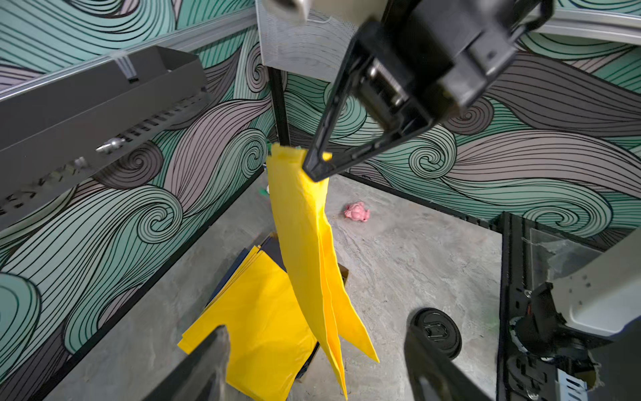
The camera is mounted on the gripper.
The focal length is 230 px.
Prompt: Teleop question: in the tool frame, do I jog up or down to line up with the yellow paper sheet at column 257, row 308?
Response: In the gripper's own frame, the vertical direction toward the yellow paper sheet at column 257, row 308 is down.

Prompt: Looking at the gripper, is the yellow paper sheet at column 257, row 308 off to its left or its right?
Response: The yellow paper sheet at column 257, row 308 is positioned to the gripper's left.

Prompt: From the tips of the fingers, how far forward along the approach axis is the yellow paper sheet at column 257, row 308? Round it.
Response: The forward offset of the yellow paper sheet at column 257, row 308 from the gripper's fingertips along the tool axis is 25cm.

